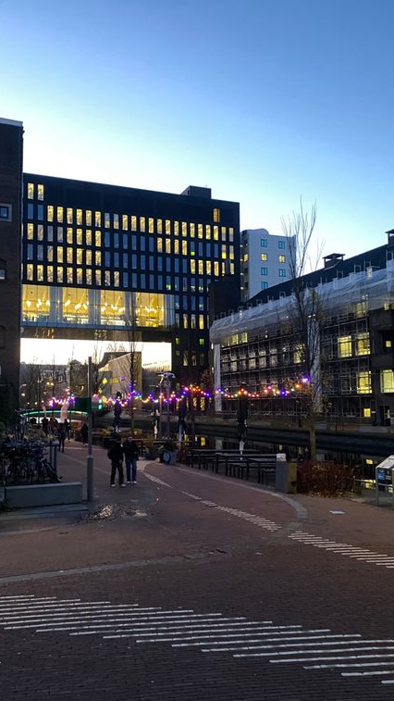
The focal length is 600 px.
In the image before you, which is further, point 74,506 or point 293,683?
point 74,506

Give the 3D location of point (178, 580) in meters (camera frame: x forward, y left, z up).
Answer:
(8.46, 0.27, -3.24)

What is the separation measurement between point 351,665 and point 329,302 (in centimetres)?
4904

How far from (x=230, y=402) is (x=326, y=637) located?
228ft

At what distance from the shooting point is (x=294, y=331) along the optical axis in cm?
3121

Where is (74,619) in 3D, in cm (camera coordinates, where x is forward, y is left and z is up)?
(683, 139, -306)

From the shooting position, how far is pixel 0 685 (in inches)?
200

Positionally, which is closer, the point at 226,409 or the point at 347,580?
the point at 347,580

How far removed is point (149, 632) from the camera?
6324 mm

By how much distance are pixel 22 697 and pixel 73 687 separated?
16.2 inches

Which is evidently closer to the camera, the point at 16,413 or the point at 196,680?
the point at 196,680

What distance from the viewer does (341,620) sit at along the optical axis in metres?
6.70

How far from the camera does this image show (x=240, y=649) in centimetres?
583

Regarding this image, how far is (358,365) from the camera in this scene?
5150cm

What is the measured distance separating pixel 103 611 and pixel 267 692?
9.14 ft

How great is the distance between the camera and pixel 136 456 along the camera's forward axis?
65.7 feet

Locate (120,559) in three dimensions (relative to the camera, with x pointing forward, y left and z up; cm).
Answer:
(988, 126, -344)

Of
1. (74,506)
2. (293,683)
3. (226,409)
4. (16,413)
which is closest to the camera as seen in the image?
(293,683)

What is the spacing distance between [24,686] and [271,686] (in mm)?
2070

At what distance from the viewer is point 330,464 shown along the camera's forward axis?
65.0ft

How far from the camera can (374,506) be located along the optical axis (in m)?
16.0

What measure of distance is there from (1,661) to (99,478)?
15.6m

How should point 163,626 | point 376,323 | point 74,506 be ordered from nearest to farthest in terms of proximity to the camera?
point 163,626, point 74,506, point 376,323
